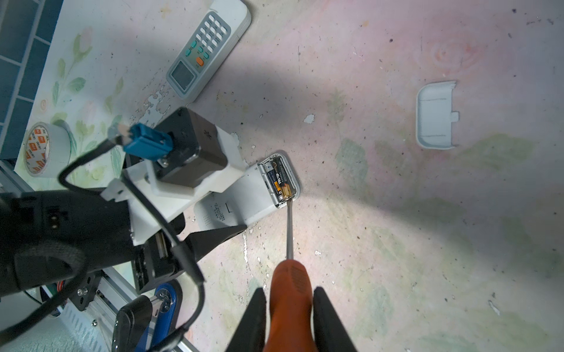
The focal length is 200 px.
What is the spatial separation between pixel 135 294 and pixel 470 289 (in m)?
0.410

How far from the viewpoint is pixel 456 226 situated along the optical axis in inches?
6.97

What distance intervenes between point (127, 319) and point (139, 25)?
1.294ft

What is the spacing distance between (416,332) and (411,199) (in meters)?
0.115

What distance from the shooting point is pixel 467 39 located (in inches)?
7.11

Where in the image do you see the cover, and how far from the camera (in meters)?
(435, 116), 0.184 meters

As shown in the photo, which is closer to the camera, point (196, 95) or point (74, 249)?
point (74, 249)

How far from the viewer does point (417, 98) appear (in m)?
0.186

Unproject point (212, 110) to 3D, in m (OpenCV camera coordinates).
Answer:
(-0.100, -0.093, 0.265)

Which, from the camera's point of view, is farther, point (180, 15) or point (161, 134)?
point (180, 15)

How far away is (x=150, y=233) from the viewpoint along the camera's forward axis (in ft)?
0.449

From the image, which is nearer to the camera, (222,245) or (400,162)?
(400,162)

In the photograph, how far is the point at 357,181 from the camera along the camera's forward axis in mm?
204

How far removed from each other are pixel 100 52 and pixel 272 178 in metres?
0.393

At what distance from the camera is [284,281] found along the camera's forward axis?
0.086 meters

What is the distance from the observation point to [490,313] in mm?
167

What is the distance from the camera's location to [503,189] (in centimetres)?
16.8

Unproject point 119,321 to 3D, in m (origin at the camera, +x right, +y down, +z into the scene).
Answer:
(-0.187, 0.142, 0.221)

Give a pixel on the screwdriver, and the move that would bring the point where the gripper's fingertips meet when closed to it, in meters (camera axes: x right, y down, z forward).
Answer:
(289, 280), offset (0.002, -0.012, -0.008)
